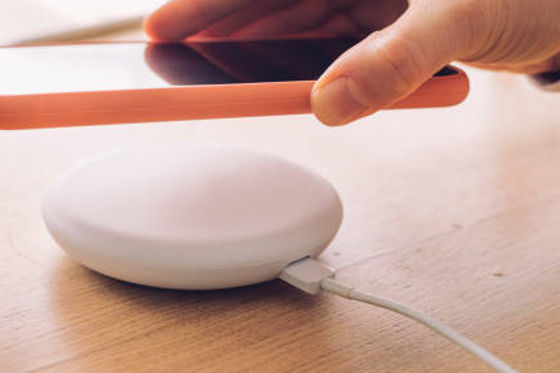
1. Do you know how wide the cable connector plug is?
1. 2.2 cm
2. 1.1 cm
2. 1.1 cm
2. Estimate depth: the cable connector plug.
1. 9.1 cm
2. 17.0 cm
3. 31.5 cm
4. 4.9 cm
3. 31.5 cm
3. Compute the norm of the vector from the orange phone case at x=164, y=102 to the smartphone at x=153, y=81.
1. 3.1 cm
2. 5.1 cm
1. 3.1 cm
